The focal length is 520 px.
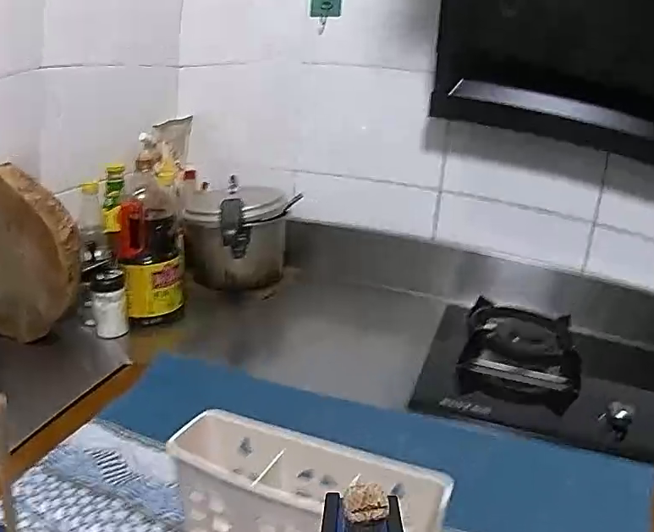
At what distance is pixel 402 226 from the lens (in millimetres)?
1116

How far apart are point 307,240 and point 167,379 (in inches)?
22.58

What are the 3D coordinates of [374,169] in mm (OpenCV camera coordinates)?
(98, -208, 1104)

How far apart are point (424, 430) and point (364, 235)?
609mm

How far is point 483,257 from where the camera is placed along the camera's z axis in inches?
41.25

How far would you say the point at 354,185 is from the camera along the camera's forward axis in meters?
1.127

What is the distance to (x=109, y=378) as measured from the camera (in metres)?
0.729

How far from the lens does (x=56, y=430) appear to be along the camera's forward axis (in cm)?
58.3

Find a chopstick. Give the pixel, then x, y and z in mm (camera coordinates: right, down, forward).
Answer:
[366, 505], at (9, 55, 111)

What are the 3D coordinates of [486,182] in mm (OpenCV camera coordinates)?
(319, -179, 1028)

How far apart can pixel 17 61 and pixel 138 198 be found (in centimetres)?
39.3

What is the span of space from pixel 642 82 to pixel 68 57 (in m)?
1.050

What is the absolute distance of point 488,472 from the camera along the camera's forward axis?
1.691ft

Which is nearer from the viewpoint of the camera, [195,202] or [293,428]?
[293,428]

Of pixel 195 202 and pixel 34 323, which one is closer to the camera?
pixel 34 323

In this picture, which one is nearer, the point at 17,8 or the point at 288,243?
the point at 17,8

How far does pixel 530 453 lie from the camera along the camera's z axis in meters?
0.532

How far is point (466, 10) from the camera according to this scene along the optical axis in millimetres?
872
